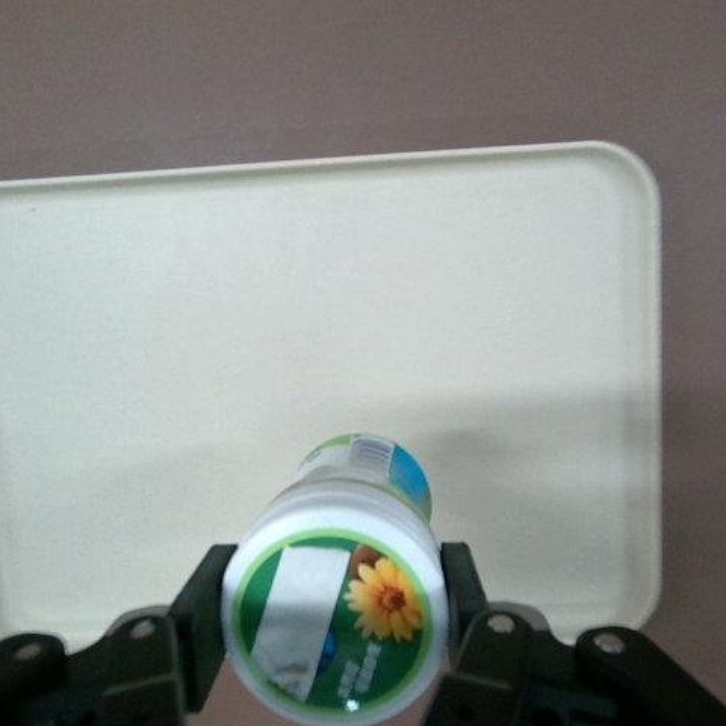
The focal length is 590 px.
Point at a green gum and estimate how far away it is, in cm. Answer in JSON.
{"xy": [336, 611], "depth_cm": 13.3}
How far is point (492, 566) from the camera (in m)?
0.327
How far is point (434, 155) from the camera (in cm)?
30.3
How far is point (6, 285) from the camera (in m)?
0.320
